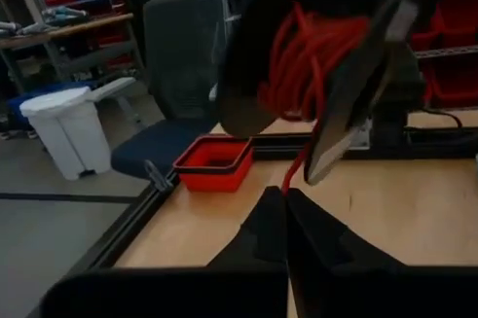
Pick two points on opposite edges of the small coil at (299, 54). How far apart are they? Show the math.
Real size ≈ 2.0 cm
Edges: (273, 39), (330, 71)
Size in the image = sqrt((330 - 273)^2 + (71 - 39)^2) = 65 px
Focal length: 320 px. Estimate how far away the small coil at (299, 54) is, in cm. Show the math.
Distance from the camera = focal length * real size / size in the image = 320 * 2.0 / 65 = 9.8 cm
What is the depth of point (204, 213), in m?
0.48
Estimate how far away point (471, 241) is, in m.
0.35
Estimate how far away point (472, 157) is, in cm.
48.0
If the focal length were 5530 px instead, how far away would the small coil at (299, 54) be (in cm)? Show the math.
Distance from the camera = focal length * real size / size in the image = 5530 * 2.0 / 65 = 170.2 cm
